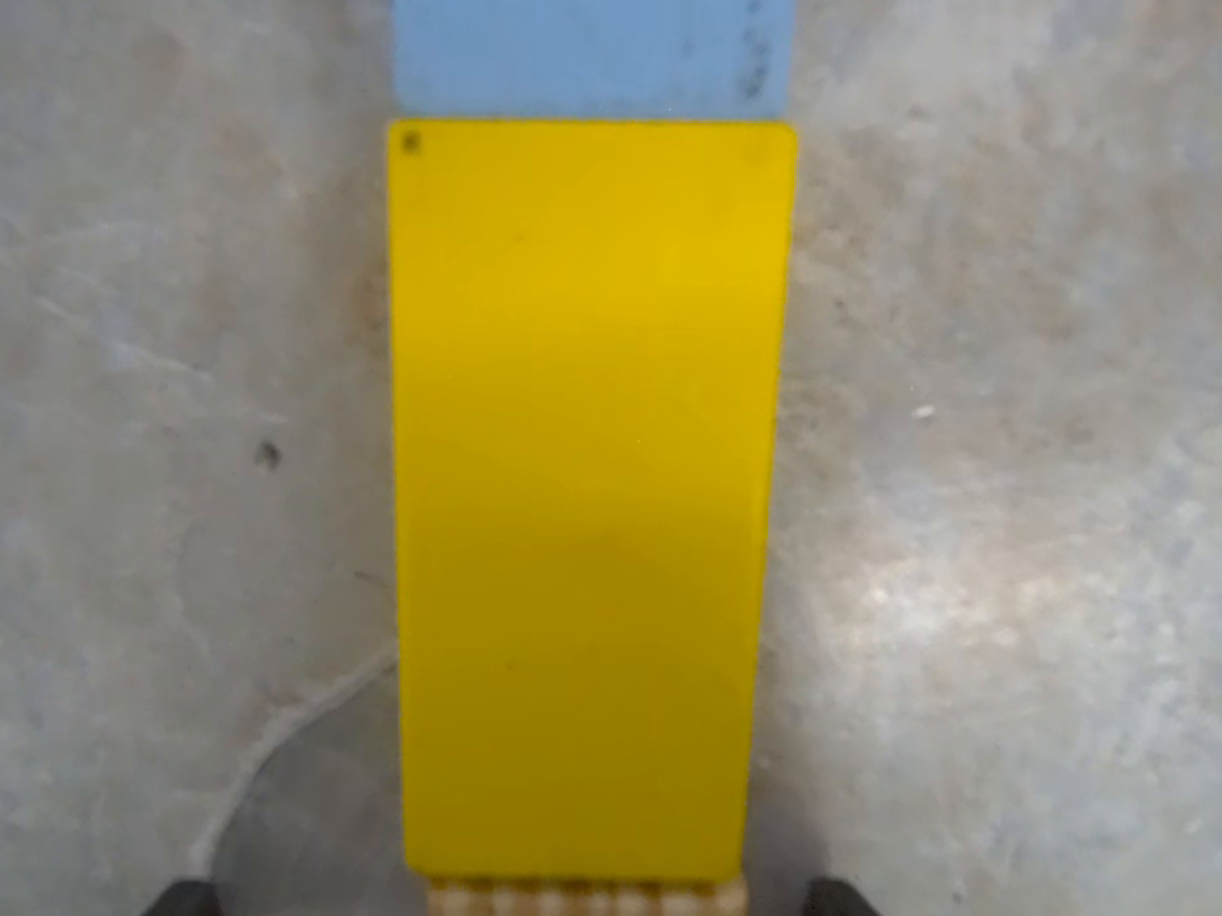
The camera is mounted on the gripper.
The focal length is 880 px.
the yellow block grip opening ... 3.0 cm
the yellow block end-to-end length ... 6.0 cm
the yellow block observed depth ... 6.5 cm
